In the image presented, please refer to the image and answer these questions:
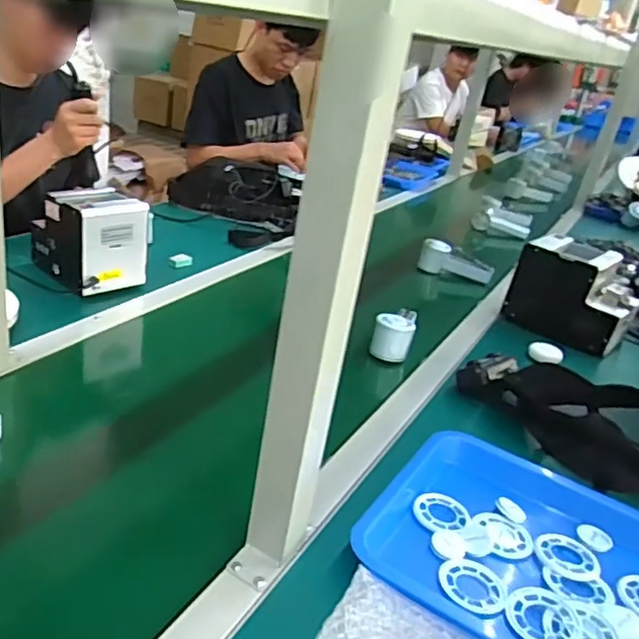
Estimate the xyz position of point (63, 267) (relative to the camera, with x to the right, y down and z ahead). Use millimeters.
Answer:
(-420, -85, 956)

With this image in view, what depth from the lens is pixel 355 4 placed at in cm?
37.3

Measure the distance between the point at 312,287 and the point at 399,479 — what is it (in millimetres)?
311

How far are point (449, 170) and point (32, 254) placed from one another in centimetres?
154.6

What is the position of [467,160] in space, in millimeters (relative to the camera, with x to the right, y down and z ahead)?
(512, -570, 2305)

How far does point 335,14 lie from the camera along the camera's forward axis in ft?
1.249

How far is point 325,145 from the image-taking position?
40.7 centimetres

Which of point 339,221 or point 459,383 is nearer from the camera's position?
point 339,221

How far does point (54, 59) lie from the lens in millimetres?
1144

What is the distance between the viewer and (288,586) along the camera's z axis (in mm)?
530

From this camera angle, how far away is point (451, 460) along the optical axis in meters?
0.749

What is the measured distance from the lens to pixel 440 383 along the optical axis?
0.877m

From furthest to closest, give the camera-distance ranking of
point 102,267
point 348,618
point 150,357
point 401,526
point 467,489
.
point 150,357
point 102,267
point 467,489
point 401,526
point 348,618

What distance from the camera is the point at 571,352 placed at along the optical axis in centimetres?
105.5

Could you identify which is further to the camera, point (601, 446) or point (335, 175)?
point (601, 446)

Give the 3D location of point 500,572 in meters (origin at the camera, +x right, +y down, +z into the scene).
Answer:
(0.161, 0.231, 0.590)

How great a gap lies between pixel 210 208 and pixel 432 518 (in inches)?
38.18

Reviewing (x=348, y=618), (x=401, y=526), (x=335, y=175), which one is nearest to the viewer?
(x=335, y=175)

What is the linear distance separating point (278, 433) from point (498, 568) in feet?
0.845

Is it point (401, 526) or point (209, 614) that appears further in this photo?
point (401, 526)

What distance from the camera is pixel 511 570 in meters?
0.594

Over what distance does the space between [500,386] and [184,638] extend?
1.756 feet

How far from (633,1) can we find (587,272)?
1411 millimetres
